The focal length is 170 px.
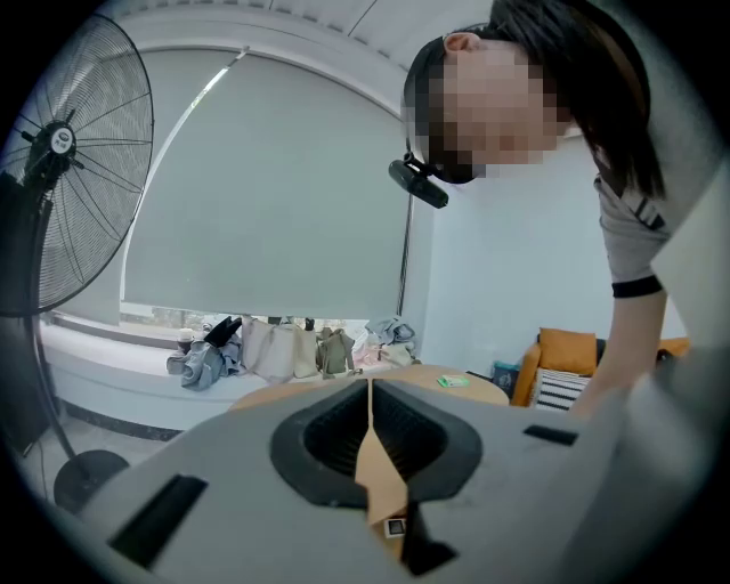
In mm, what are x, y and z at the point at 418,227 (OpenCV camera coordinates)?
(416, -510, 1269)

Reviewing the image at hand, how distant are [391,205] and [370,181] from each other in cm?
25.6

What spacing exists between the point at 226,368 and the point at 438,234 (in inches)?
59.82

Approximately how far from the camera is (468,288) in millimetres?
1564

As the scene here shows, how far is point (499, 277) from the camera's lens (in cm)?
142.5

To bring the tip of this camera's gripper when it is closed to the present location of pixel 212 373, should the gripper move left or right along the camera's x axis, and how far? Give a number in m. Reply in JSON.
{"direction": "left", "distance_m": 0.586}

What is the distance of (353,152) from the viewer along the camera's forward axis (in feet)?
3.444

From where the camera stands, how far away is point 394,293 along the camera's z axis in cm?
134.2

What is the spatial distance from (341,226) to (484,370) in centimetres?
183.2

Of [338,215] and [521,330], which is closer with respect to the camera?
[338,215]

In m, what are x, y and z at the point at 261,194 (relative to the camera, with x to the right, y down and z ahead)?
(-0.555, -0.526, 0.766)

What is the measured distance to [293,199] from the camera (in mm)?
867

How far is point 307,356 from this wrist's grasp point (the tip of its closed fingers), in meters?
0.699

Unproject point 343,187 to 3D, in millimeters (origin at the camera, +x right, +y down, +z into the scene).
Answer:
(-142, -700, 1036)

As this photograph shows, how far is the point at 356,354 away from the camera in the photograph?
1.001 m

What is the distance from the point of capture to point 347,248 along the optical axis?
1.086 meters

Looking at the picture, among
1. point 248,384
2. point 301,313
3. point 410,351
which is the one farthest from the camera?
point 410,351

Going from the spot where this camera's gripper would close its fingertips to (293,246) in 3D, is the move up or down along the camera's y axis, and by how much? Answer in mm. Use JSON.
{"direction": "up", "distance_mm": 305}

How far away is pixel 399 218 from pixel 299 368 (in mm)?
1285

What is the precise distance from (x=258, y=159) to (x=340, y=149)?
56.5 cm

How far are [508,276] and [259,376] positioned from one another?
6.540 feet

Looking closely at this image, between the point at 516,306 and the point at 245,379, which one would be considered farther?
the point at 516,306

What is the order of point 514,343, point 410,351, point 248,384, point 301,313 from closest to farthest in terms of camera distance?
point 248,384 < point 301,313 < point 410,351 < point 514,343

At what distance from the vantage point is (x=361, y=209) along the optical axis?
3.690 ft

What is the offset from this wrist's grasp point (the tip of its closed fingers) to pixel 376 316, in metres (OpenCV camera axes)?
(0.077, 0.123, 1.107)

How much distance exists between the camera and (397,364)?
1012 millimetres

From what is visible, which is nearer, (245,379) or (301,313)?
(245,379)
